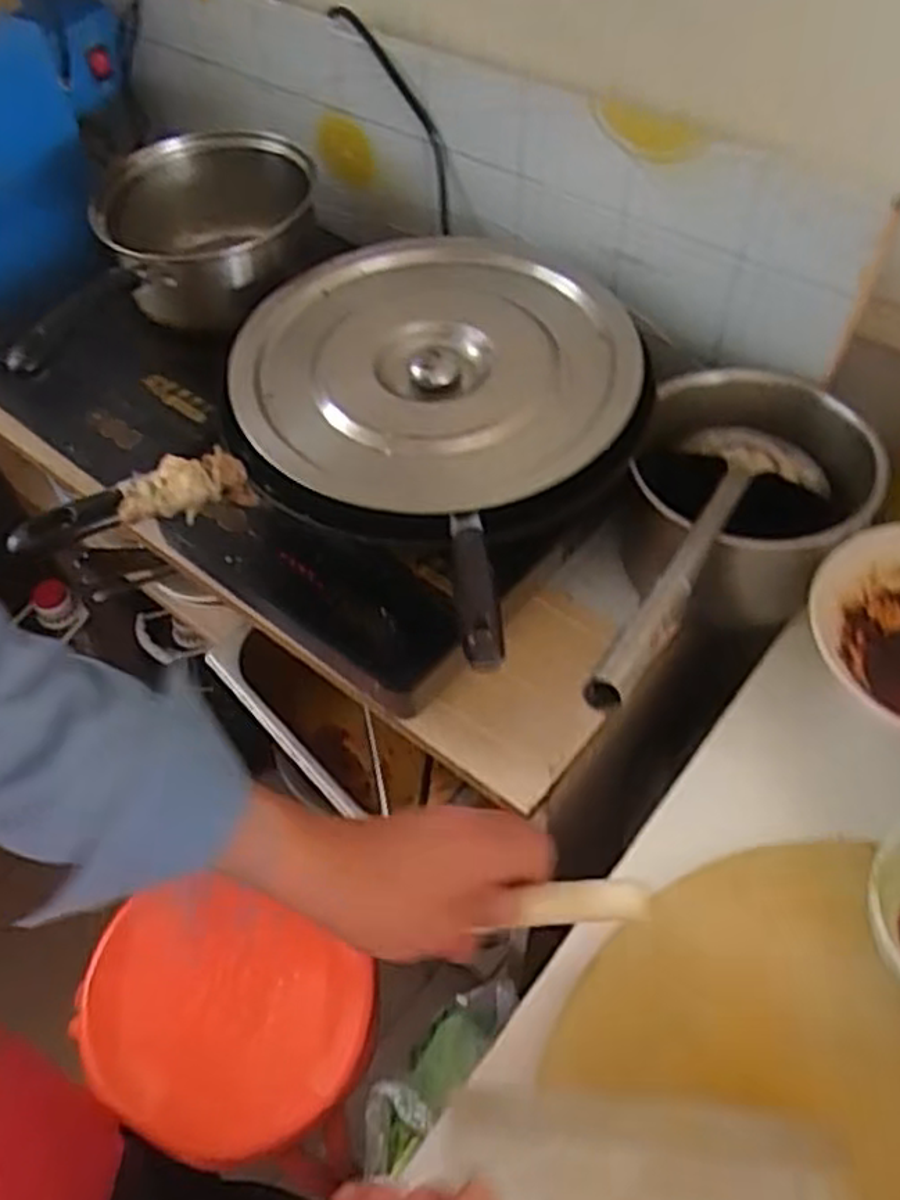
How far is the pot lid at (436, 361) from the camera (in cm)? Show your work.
Edge pixels: (227, 377), (646, 377)
Real size ≈ 31.1 cm
Size in the image = 646 - 227 = 419 px
Focal length ≈ 920 px
Depth = focal length · real size / size in the image = 920 · 31.1 / 419 = 68.3 cm
